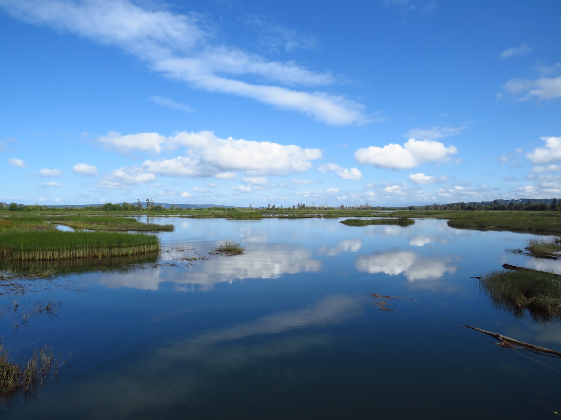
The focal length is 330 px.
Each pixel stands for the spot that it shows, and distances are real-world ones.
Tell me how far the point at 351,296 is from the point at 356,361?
16.5ft

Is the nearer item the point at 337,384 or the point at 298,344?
the point at 337,384

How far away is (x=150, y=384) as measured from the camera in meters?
6.56

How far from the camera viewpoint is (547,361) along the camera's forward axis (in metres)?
7.56

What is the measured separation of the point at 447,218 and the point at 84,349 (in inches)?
2968

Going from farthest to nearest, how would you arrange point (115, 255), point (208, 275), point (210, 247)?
1. point (210, 247)
2. point (115, 255)
3. point (208, 275)

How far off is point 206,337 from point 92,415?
331cm

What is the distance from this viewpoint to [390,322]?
989cm

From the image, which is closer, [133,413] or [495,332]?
[133,413]

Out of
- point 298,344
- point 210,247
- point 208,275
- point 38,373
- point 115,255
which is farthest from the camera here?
point 210,247

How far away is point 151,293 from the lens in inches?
505

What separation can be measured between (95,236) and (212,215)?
52.7 metres

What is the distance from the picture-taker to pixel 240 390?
6.43 metres

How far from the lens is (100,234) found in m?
21.5

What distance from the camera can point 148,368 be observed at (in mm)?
7133

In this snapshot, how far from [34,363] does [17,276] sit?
10497mm

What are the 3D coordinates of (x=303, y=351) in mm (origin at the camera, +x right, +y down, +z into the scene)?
(557, 3441, 7945)

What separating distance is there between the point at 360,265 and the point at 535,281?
808 centimetres

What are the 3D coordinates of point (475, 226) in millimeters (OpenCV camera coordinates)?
(27200, 2371, 45656)

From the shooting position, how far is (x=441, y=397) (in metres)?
6.26

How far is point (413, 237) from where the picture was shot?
33.1 metres

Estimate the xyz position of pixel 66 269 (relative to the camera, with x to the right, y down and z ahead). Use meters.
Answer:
(-10.98, 3.04, 16.77)

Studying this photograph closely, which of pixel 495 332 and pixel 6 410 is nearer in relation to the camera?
pixel 6 410
